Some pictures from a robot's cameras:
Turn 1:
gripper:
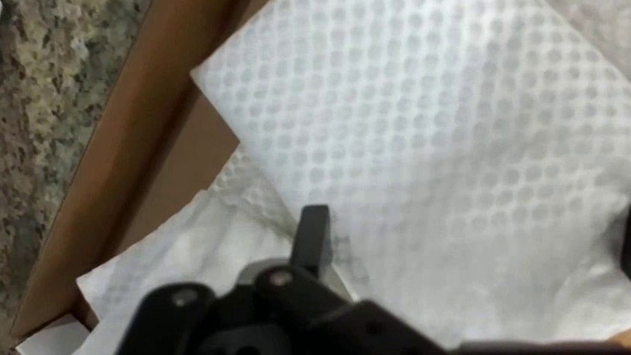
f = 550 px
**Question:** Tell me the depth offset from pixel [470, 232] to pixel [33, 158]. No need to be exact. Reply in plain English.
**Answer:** Relative to pixel [470, 232], pixel [33, 158] is further back by 180 millimeters.

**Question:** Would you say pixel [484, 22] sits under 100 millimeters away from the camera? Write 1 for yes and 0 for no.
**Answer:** 0

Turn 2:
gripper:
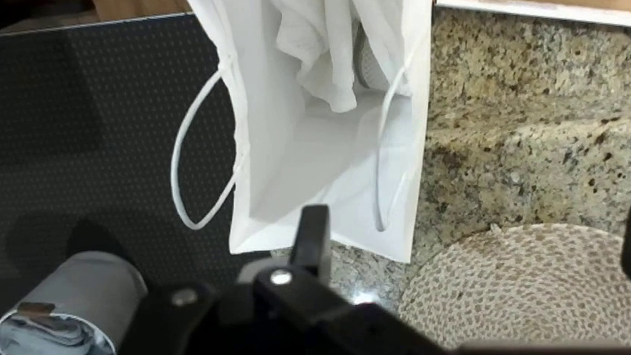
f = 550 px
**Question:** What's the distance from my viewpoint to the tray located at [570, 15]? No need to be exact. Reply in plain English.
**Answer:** Along the camera's viewing axis, the tray located at [570, 15] is 573 millimeters out.

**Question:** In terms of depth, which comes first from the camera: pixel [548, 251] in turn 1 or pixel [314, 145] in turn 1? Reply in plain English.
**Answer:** For pixel [548, 251] in turn 1 versus pixel [314, 145] in turn 1, closer to the camera is pixel [548, 251] in turn 1.

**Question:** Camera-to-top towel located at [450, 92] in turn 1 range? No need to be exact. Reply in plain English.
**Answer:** The top towel located at [450, 92] in turn 1 appears at a camera distance of 159 millimeters.

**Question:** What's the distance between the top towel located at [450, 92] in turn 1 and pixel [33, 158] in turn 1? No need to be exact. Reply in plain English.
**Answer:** The real-world distance between the top towel located at [450, 92] in turn 1 and pixel [33, 158] in turn 1 is approximately 269 millimeters.

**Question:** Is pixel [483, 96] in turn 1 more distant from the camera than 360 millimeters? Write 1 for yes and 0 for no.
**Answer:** 0

